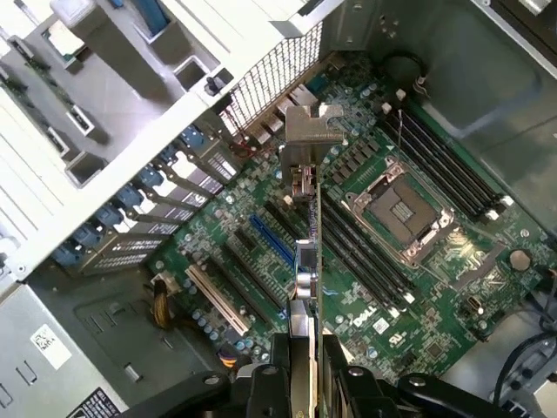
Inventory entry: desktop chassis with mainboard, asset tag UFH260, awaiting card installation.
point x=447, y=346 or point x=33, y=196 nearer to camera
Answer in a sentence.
Point x=447, y=346 is in front.
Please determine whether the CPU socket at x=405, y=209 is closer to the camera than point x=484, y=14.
no
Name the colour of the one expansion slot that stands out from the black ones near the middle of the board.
Blue
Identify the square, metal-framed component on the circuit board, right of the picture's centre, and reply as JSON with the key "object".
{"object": "CPU socket"}
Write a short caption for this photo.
Gripper holding a part inside an open computer case
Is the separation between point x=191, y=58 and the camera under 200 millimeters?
no
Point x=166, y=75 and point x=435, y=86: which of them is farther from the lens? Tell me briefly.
Looks like point x=166, y=75.
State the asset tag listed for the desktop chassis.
The asset tag listed for the desktop chassis is UFH260.
